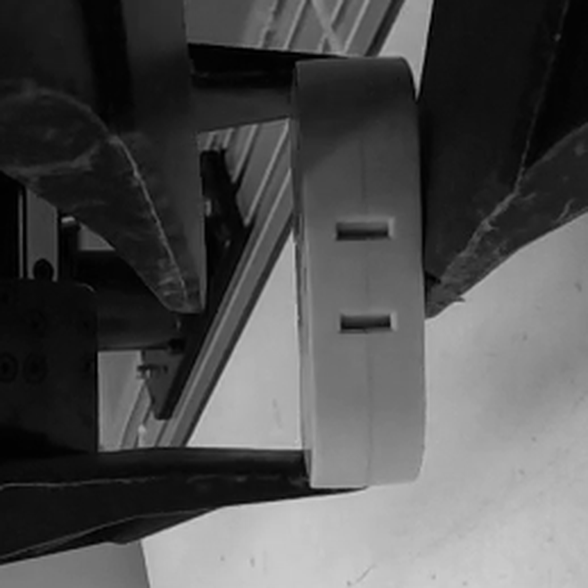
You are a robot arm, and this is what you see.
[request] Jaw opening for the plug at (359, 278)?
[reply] 1.8 centimeters
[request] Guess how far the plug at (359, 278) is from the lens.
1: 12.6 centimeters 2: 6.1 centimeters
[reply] 1
